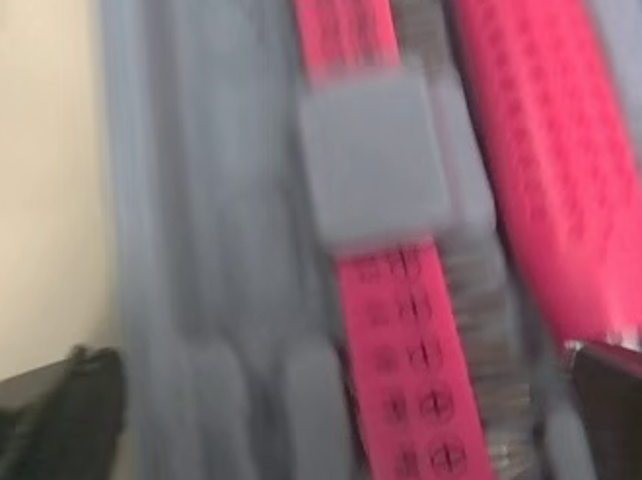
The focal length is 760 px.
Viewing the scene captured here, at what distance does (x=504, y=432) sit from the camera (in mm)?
107

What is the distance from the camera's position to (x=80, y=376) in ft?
0.311

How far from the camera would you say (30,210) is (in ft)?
0.453

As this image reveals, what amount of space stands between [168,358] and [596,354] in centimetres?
6.3

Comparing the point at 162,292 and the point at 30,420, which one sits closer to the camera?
the point at 30,420

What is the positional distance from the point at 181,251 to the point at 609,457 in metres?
0.072

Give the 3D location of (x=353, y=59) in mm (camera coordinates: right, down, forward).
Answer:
(5, -30, 130)

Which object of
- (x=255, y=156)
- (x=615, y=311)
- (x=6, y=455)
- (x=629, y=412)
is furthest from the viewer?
(x=255, y=156)

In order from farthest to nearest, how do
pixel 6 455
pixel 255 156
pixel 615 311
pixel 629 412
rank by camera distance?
1. pixel 255 156
2. pixel 615 311
3. pixel 629 412
4. pixel 6 455

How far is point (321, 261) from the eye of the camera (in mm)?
127

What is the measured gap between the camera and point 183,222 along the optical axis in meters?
0.131

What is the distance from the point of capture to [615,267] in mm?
114

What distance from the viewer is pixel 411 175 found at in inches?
4.75

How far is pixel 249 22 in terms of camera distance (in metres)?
0.148

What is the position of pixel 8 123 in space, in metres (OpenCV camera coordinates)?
(-0.060, -0.022, 0.147)

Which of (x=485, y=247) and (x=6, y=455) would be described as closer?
(x=6, y=455)

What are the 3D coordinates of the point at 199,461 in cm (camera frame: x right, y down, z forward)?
(-1.8, 3.3, 11.3)

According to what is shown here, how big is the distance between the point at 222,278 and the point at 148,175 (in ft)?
0.071

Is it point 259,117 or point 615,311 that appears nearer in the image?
point 615,311

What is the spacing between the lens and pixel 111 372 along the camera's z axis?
0.106 metres

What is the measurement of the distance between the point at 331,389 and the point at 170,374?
0.99 inches

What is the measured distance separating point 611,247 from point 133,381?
0.075 meters
